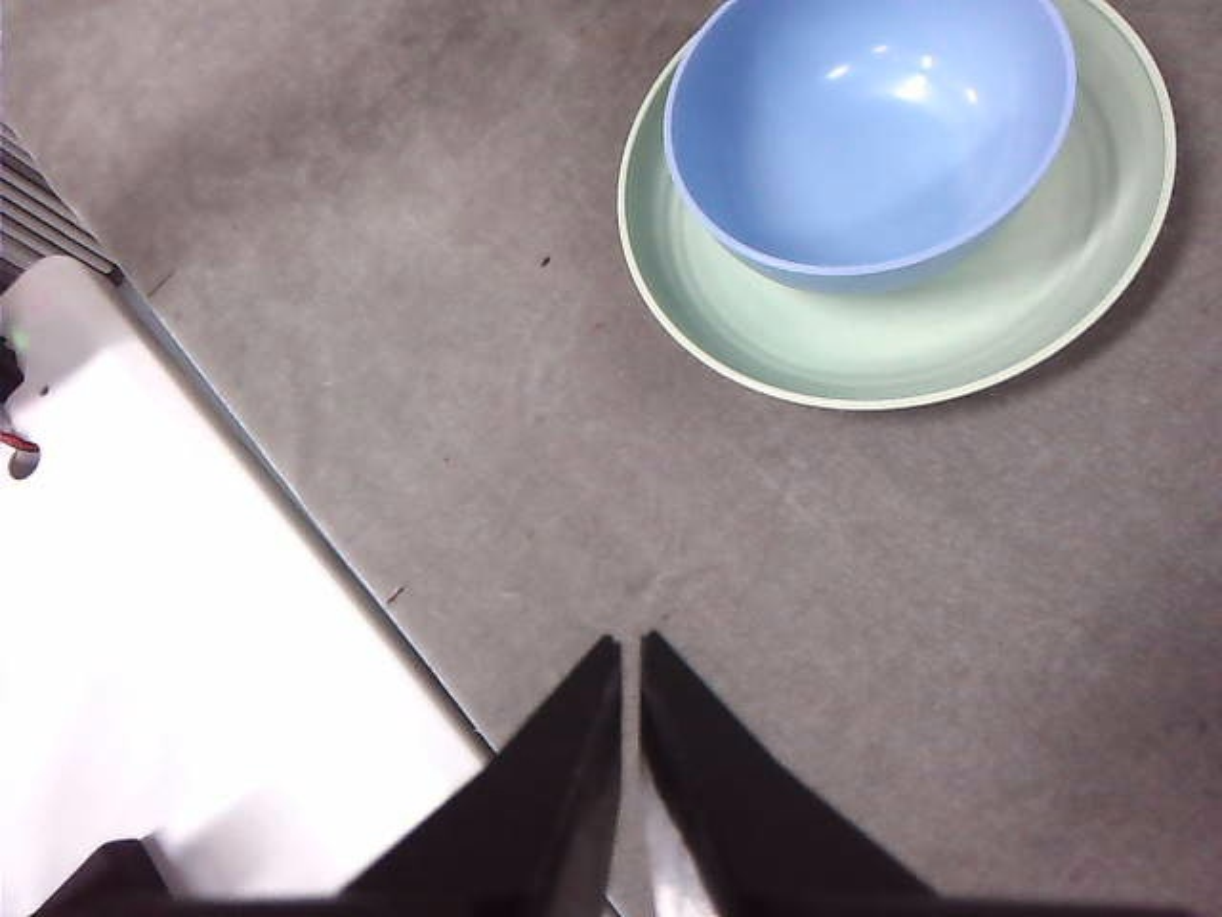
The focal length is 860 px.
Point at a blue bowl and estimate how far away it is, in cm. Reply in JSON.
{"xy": [854, 142], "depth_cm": 35.1}
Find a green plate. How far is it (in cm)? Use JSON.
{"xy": [944, 339], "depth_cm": 31.9}
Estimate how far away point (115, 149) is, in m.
0.48
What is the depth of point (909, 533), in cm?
30.4
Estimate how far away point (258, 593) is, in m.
0.37
